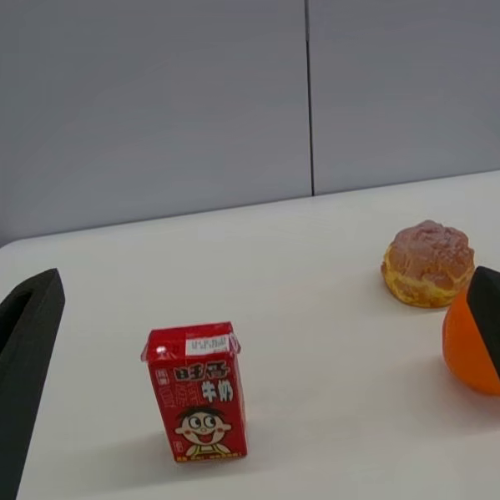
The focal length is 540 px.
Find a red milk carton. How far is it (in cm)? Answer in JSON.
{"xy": [189, 353], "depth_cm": 30.5}
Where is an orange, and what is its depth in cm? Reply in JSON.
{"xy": [467, 360], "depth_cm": 34.4}
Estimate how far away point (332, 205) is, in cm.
64.4
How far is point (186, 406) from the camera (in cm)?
32.2
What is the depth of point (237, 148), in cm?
63.0
